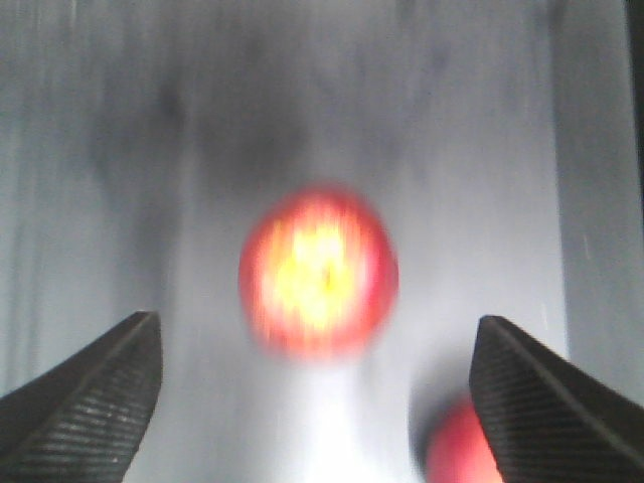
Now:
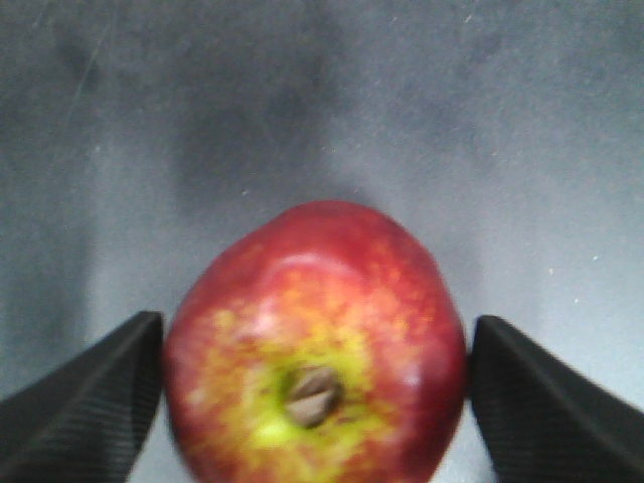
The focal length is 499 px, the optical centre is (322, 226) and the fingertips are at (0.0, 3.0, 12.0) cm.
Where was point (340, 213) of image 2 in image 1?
[326, 192]
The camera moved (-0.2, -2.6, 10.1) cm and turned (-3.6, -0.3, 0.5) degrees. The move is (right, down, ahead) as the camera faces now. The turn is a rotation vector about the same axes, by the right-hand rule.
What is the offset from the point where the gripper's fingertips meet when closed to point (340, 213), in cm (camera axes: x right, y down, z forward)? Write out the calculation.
Match in image 1: (326, 192)
Lens distortion: small
Without the rotation = (326, 192) rotated by (3.6, 0.3, -0.5) degrees = (328, 160)
Shift in y = 160 - 213 = -53 px
Pixels from centre = 160 - 226 = -66 px
Depth = (focal length × move down - pixels from centre × move ahead) / shift = (499 × (-2.6) - (-66) × 10.1) / (-53) = (-1297.4 - (-666.6)) / (-53) = -630.8 / (-53) = 11.9 cm
Right of the camera = (x - centre x) × depth / focal length = (340 - 322) × 11.9 / 499 = 0.4 cm
Down from the camera = (y - centre y) × depth / focal length = (213 - 226) × 11.9 / 499 = -0.3 cm
From the fingertips = (right, down, depth) - fingertips = (0.4, -0.3, 11.9) - (0.0, 3.0, 12.0) = (0.4, -3.3, -0.1) cm
Between the fingers? no
